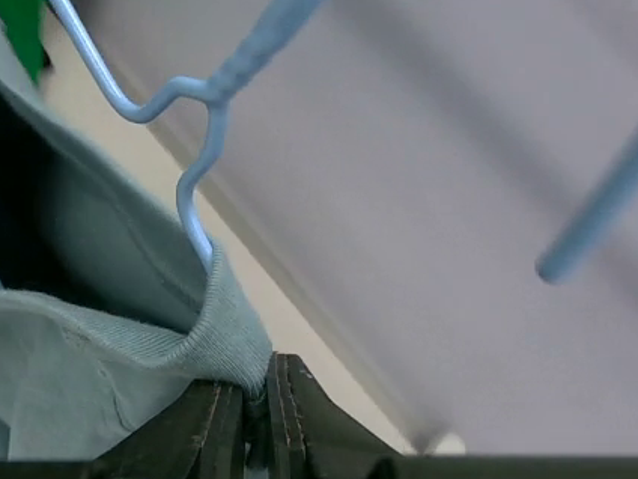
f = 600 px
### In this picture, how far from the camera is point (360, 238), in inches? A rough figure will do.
23

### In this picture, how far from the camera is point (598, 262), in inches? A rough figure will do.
19

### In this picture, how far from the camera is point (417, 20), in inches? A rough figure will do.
18

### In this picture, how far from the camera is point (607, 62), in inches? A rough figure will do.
17

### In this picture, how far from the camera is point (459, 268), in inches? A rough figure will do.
21

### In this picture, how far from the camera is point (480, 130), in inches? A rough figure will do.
19

